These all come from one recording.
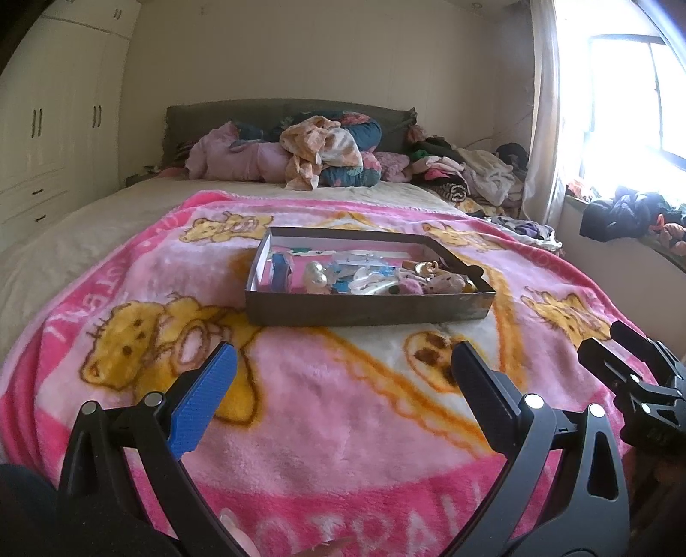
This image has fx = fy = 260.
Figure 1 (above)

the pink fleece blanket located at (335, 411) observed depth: 18 cm
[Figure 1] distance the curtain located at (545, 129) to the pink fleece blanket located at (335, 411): 215 cm
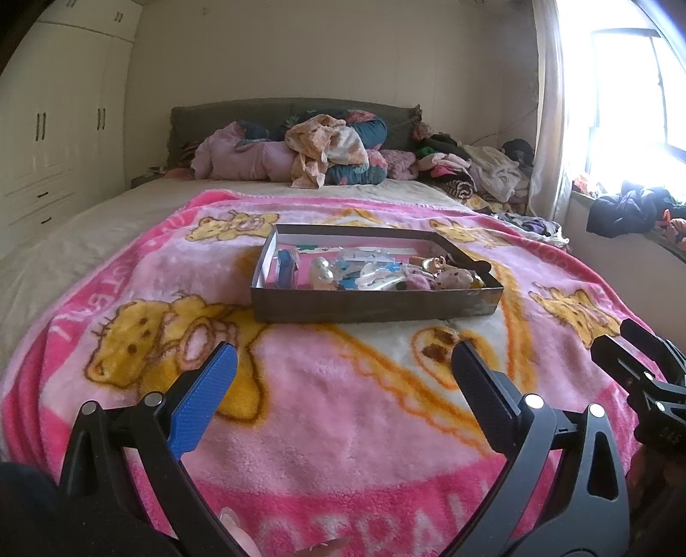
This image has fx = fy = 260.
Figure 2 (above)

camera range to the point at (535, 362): 22 cm
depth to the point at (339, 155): 120 cm
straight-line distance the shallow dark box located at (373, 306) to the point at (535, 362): 20 cm
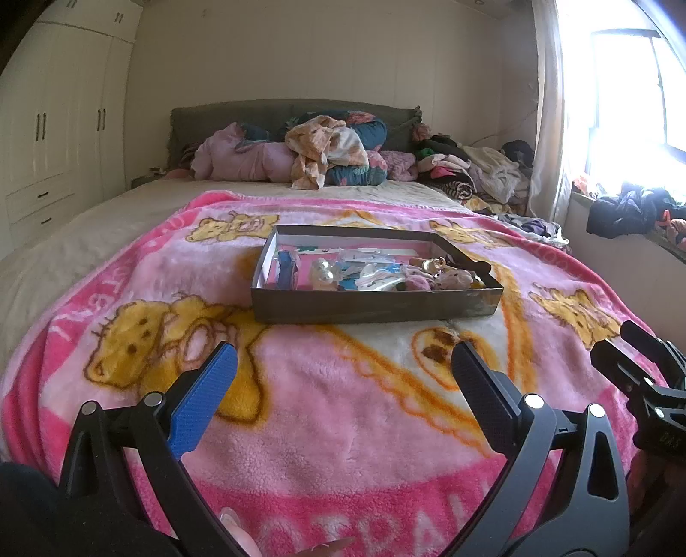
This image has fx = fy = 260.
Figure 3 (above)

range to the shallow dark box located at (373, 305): 27 cm
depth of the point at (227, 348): 10 cm
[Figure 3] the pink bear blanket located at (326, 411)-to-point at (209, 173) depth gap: 119 cm
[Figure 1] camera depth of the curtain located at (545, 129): 126 cm
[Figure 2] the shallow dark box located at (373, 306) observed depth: 27 cm
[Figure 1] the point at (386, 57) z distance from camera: 177 cm
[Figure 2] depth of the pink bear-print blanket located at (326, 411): 18 cm
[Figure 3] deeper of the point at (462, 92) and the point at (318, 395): the point at (462, 92)
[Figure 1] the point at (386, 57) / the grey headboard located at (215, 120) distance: 160 cm
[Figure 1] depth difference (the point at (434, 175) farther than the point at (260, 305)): 137 cm
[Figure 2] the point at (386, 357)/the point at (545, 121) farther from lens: the point at (545, 121)
